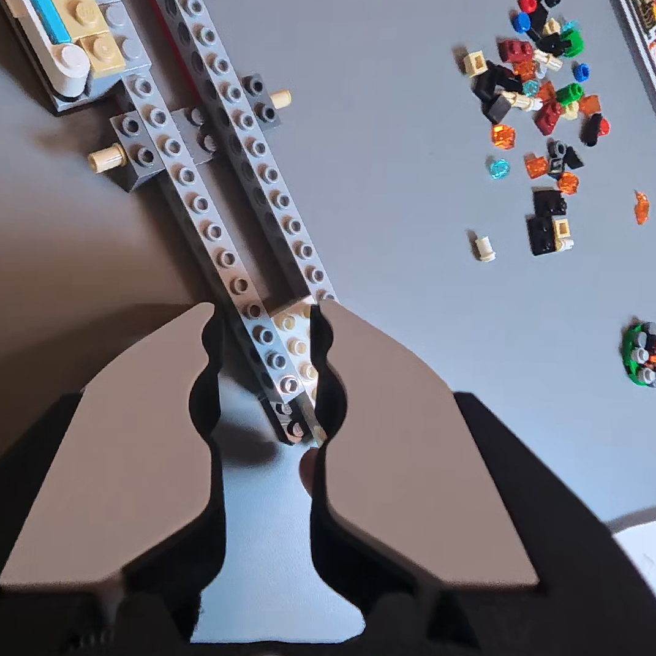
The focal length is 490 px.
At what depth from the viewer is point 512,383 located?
0.219 metres

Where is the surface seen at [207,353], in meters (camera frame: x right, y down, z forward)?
(-0.027, 0.006, 0.104)

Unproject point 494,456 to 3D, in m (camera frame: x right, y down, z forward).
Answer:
(0.026, 0.021, 0.084)

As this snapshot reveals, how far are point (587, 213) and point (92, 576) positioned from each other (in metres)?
0.263

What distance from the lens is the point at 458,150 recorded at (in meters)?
0.208

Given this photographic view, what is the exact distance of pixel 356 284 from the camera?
6.93 inches

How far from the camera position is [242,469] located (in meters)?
0.148

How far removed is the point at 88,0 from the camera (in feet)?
0.372

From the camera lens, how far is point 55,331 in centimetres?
12.0

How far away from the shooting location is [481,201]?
21.5 cm

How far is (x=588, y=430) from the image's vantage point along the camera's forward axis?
0.247 m

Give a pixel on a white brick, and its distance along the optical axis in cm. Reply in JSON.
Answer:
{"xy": [296, 334], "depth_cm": 15.3}
